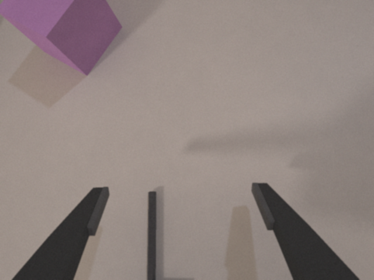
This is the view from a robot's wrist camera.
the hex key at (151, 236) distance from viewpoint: 14.0 centimeters
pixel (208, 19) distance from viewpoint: 17.4 centimeters
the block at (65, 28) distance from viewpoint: 14.8 centimeters
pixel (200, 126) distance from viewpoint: 15.6 centimeters
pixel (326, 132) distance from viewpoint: 14.2 centimeters
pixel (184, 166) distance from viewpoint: 15.1 centimeters
